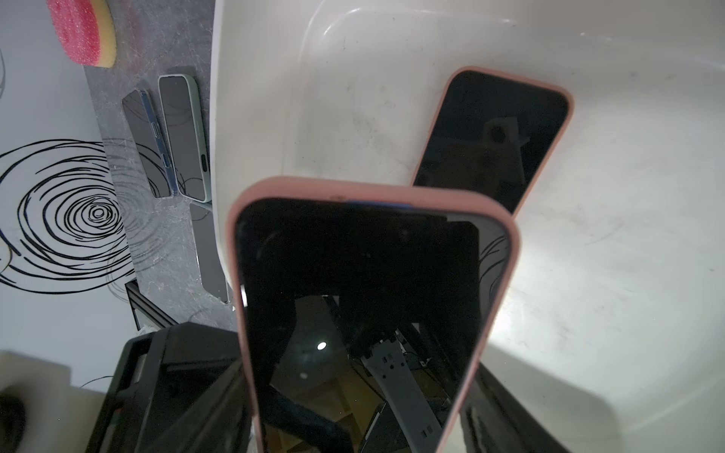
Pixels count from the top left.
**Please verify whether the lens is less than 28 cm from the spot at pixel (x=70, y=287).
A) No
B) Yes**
A) No

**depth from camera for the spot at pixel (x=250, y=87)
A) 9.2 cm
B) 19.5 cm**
B) 19.5 cm

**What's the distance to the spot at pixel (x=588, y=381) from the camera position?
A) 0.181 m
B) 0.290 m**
A) 0.181 m

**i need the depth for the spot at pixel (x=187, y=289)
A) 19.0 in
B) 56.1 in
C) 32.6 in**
A) 19.0 in

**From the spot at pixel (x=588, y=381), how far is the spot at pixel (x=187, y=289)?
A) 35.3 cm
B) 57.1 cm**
B) 57.1 cm

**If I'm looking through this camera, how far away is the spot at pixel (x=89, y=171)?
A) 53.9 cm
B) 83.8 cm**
A) 53.9 cm

